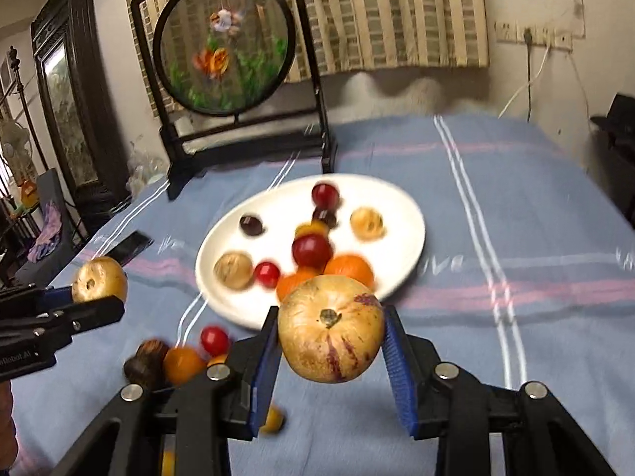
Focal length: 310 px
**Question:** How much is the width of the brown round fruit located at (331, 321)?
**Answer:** It's about 3.7 centimetres across.

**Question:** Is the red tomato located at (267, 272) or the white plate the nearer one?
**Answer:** It looks like the red tomato is nearer.

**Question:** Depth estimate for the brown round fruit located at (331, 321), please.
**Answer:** It's 9.8 centimetres away.

